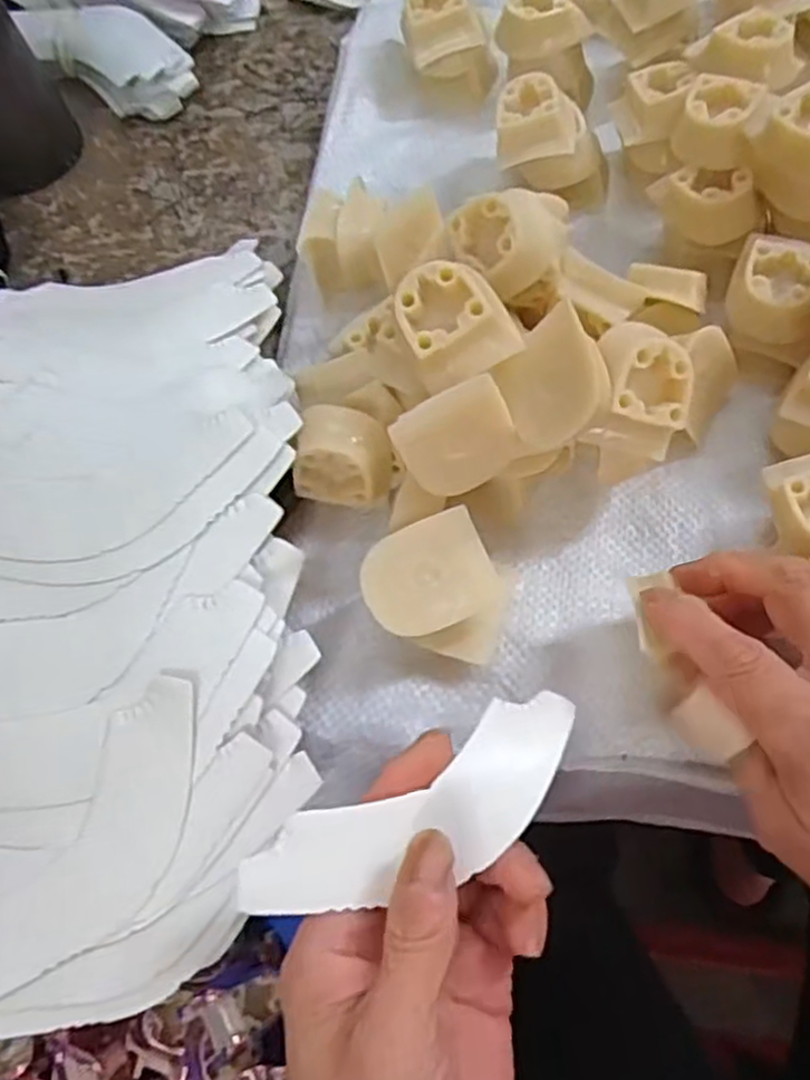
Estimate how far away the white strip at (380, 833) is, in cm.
24.3
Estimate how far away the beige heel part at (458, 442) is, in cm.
27.6
